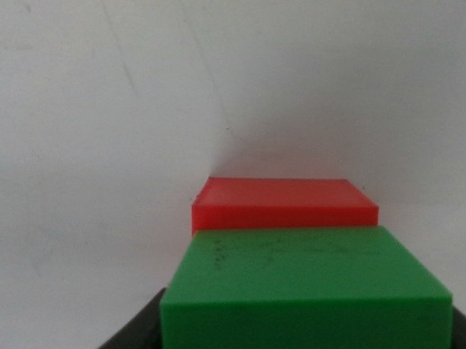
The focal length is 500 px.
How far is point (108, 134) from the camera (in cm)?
17.0
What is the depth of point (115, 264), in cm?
18.1
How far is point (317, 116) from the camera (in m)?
0.173
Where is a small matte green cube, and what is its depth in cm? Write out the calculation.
Position in the image: (307, 310)
Edges: (161, 313), (450, 313)
Apparent size = 450 - 161 = 289 px
Physical size: about 5.6 cm
Depth = focal length * physical size / apparent size = 500 * 5.6 / 289 = 9.7 cm
